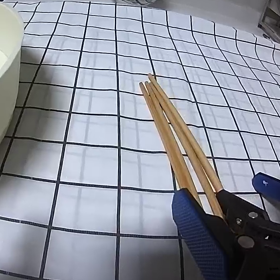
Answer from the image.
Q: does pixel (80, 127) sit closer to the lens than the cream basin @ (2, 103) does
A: No
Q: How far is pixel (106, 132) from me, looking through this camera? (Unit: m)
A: 0.223 metres
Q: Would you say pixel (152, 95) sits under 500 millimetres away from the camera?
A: Yes
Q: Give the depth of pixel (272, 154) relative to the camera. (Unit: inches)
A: 10.3 inches
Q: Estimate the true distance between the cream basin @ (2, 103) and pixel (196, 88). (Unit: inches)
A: 9.2 inches
